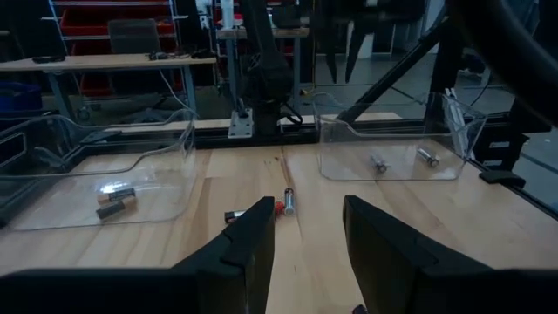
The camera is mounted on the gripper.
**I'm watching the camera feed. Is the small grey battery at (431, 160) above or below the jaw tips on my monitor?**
Above

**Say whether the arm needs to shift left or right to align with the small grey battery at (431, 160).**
Right

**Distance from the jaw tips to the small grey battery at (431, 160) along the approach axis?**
35.1 centimeters

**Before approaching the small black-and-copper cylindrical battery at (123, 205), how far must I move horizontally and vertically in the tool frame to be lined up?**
Left 22.8 centimeters and down 13.6 centimeters

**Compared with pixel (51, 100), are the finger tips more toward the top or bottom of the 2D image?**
Bottom

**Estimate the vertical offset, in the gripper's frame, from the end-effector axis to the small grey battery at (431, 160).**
Down 10.8 centimeters

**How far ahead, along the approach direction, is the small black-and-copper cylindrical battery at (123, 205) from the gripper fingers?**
24.4 centimeters

